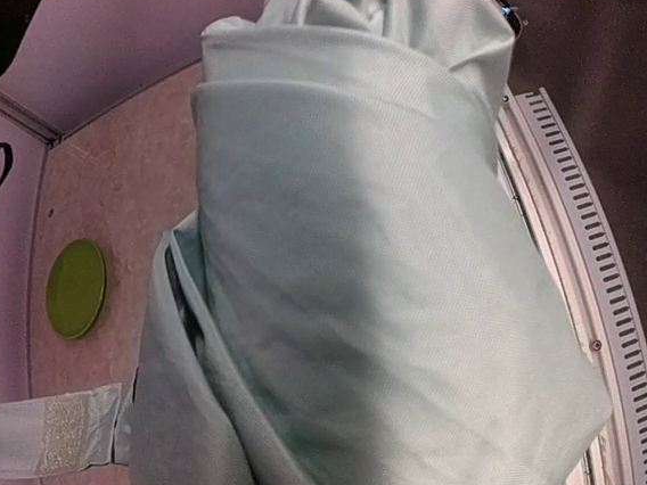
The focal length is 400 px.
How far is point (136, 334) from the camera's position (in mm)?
472

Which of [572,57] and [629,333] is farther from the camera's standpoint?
[572,57]

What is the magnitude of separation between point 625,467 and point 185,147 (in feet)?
2.126

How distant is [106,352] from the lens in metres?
0.482

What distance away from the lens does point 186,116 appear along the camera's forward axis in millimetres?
556

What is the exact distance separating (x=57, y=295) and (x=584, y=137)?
29.50 inches

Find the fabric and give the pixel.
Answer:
[349,251]

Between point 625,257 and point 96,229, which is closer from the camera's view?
point 625,257

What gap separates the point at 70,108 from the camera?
0.697 meters

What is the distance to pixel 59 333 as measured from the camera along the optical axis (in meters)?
0.512

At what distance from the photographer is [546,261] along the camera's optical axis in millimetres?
341

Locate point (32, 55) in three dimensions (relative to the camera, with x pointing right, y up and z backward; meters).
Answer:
(-0.533, 0.337, -0.543)

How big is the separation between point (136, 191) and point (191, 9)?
1.045 ft

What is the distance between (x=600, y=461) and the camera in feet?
0.879

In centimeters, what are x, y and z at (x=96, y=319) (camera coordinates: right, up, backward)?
(-32.2, -10.8, -50.1)

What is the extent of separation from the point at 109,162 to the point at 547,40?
0.667 m

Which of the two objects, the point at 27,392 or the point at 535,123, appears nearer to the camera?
the point at 535,123

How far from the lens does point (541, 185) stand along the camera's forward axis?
36.1 centimetres
